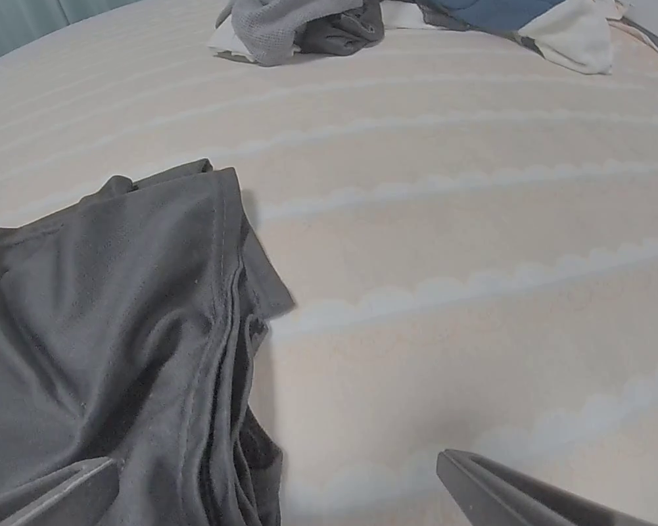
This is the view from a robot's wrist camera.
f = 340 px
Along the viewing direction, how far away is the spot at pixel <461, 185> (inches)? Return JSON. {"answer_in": 8.5}
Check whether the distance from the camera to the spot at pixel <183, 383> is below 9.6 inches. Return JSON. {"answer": true}
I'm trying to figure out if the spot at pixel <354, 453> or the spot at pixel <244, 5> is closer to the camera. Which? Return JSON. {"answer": "spot at pixel <354, 453>"}
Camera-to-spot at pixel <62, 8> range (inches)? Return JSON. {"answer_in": 38.8}
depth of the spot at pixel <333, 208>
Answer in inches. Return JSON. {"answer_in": 8.0}
